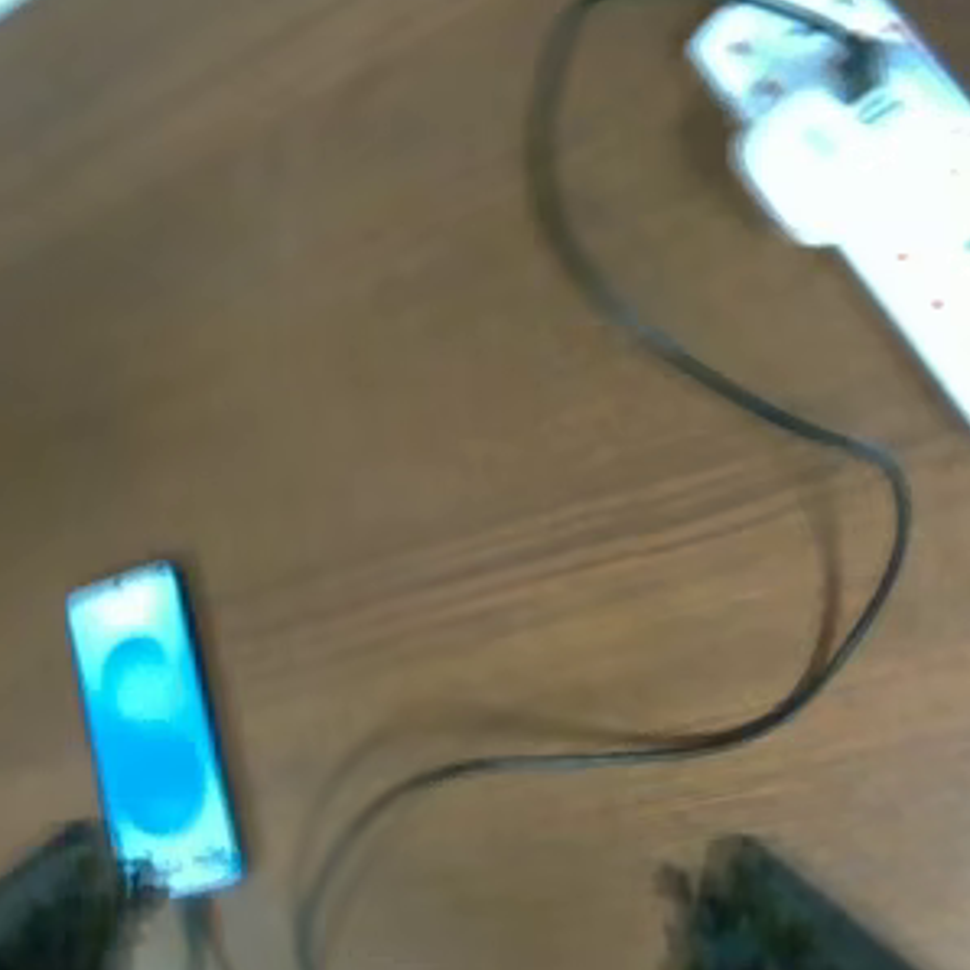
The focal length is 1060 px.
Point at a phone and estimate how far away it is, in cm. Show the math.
Location: (174, 825)
Opposite edges: (119, 573), (186, 894)
Size in the image = sqrt((186 - 119)**2 + (894 - 573)**2) = 328 px
Actual size ~ 16.3 cm
Distance from the camera = focal length * actual size / size in the image = 1060 * 16.3 / 328 = 52.7 cm
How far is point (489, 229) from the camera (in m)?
0.489
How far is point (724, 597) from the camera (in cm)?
43.3
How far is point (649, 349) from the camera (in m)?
0.455
